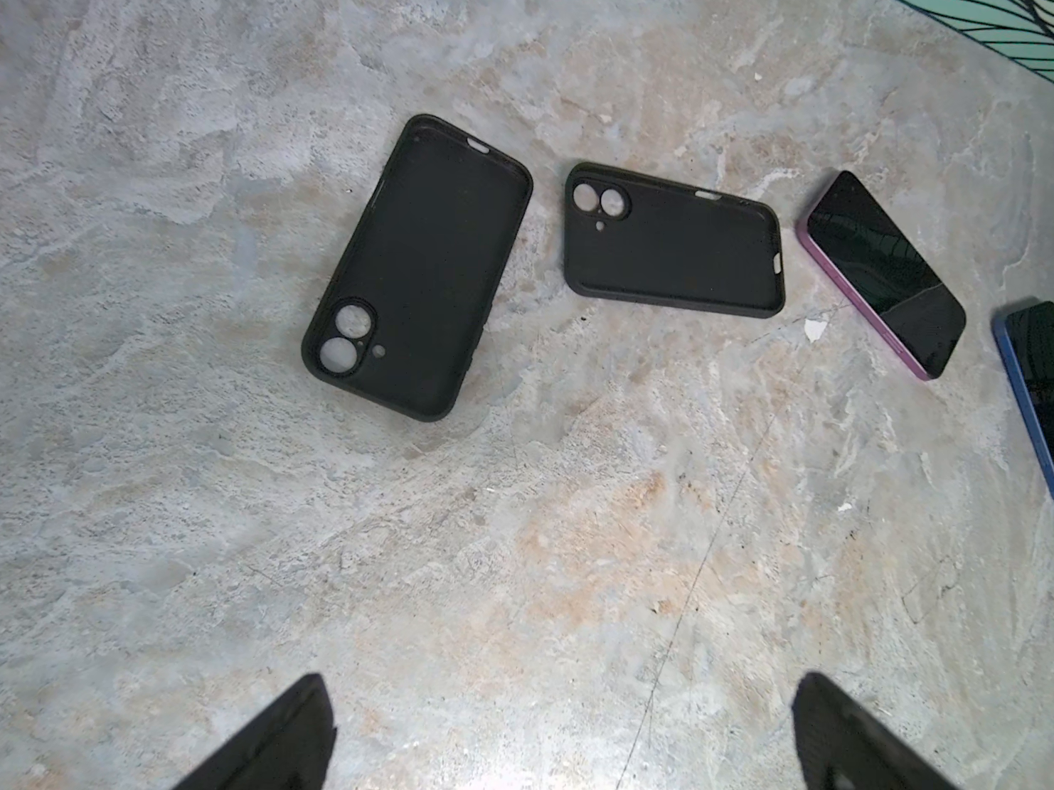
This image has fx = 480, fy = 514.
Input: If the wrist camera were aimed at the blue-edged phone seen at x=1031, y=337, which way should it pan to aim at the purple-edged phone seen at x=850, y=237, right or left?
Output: Left.
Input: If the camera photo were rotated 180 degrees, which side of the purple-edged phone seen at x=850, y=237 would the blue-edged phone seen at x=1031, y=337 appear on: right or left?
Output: Left.
